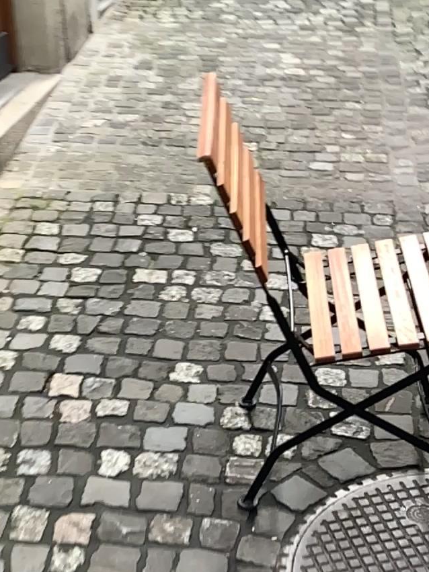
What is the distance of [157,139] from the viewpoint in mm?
4326

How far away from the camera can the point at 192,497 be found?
2.35 m

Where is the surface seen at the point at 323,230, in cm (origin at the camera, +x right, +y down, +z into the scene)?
(37, -19, 365)

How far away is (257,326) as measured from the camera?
2.99 m

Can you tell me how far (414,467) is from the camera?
2428 mm

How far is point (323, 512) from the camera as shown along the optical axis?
2.31 m

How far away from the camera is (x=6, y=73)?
498cm

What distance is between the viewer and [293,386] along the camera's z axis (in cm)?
268

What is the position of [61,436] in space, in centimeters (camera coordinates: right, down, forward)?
(-36, 36, 254)

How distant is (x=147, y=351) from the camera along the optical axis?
2.87 m

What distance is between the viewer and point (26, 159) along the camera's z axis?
13.6 feet

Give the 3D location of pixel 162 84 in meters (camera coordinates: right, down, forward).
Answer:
(-0.24, -0.92, 4.88)
